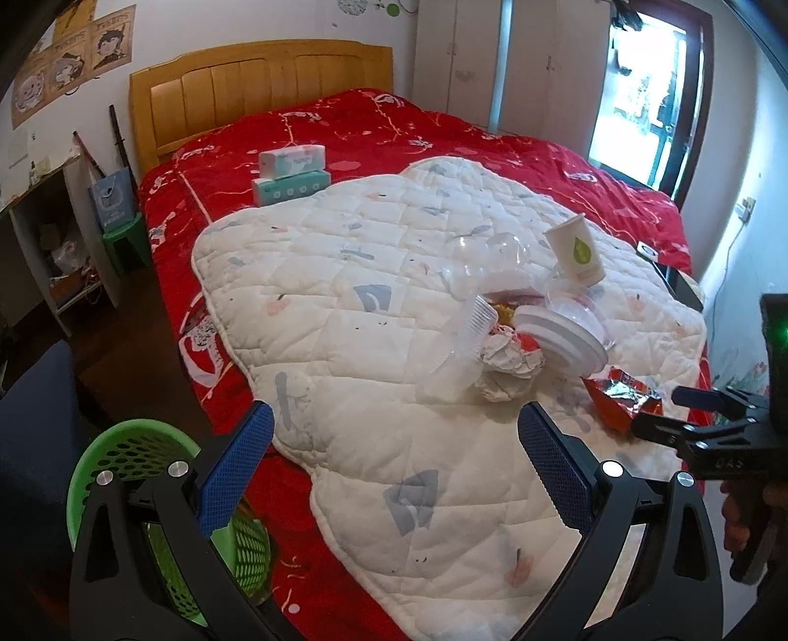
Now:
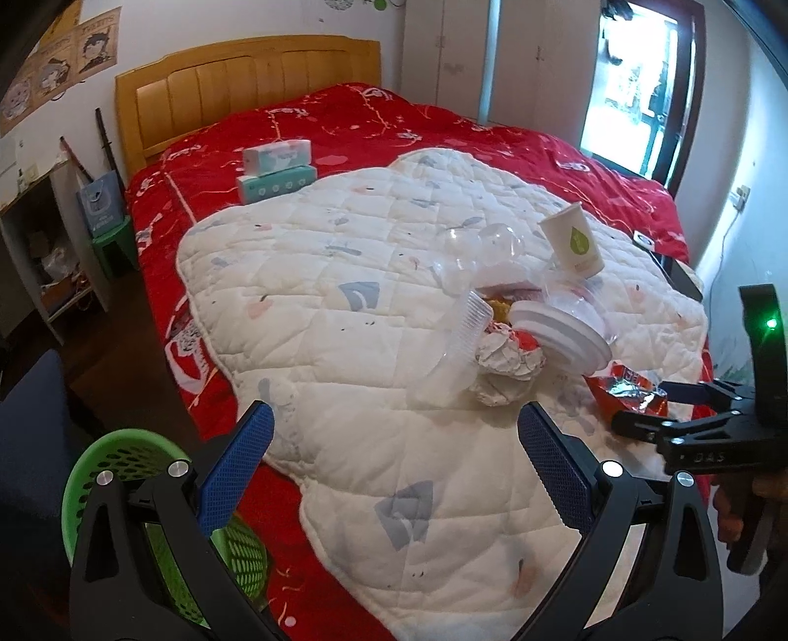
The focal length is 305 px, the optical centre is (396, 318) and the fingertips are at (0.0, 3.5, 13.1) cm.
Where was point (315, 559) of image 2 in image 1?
[324, 544]
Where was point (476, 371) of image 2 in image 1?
[480, 368]
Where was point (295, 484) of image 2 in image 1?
[306, 473]
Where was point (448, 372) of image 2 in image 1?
[454, 371]
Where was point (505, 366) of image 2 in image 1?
[507, 364]
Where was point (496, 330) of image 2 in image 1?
[500, 332]
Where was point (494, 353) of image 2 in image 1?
[497, 352]
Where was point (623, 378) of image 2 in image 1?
[619, 381]
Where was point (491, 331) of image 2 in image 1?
[495, 332]
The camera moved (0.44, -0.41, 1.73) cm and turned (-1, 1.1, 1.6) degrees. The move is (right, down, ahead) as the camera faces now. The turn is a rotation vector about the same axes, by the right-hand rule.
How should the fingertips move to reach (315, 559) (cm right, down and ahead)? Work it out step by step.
In image 1: (324, 544)
Lens distortion: too large to triangulate
Depth by eye ≈ 16.7 cm
Right of the camera ≈ -6.0 cm
Down from the camera ≈ 17.8 cm
From the fingertips = (right, down, depth) - fingertips = (-6.0, 17.8, 16.7) - (0.0, 3.5, 13.1) = (-6.0, 14.3, 3.6) cm
If I closed now, would that point be between the fingertips? no
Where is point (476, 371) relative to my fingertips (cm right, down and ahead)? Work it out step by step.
In image 1: (480, 368)
Lens distortion: small
Without the rotation = (480, 368) rotated by (1, -1.1, -1.6) degrees = (475, 360)
Disparity in y = 360 - 371 = -11 px
Pixels from centre = 360 - 318 = 42 px
Depth = (focal length * move down - pixels from centre * move ahead) / disparity = (305 * (-0.41) - 42 * 1.73) / (-11) = (-125.05 - 72.66) / (-11) = -197.71 / (-11) = 18.0 cm
Right of the camera ≈ 4.9 cm
Down from the camera ≈ 3.2 cm
From the fingertips = (right, down, depth) - fingertips = (4.9, 3.2, 18.0) - (0.0, 3.5, 13.1) = (4.9, -0.3, 4.9) cm
If I closed now, would that point be between the fingertips? no
